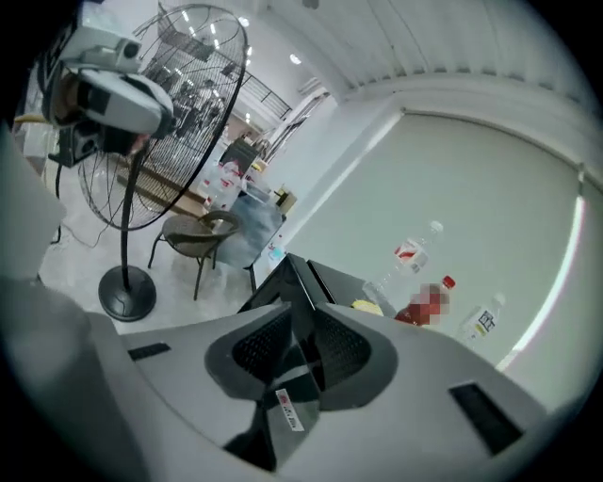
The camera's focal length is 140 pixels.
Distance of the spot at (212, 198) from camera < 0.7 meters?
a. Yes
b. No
b
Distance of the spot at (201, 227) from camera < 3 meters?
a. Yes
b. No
a
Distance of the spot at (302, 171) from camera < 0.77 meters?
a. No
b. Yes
a
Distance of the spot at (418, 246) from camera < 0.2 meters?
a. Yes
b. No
b
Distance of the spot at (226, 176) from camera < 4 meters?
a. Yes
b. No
a
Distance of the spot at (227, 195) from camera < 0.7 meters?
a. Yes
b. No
b
